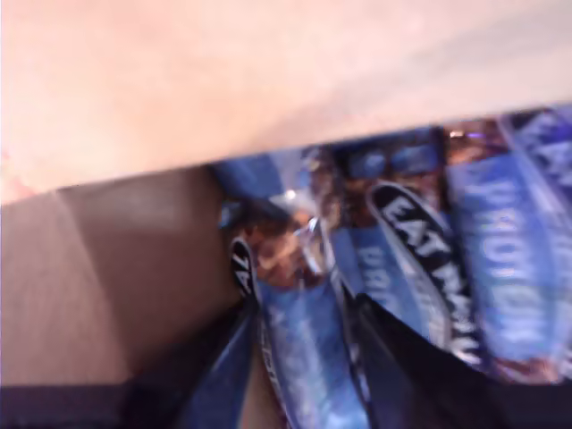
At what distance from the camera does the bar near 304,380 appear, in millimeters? 123 mm.
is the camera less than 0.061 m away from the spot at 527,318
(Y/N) N.
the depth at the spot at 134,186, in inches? 4.0 in.
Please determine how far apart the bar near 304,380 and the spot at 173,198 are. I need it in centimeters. 6.7 cm.
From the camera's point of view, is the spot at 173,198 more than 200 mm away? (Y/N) N.
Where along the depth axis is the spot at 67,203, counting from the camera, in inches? 3.4 in.
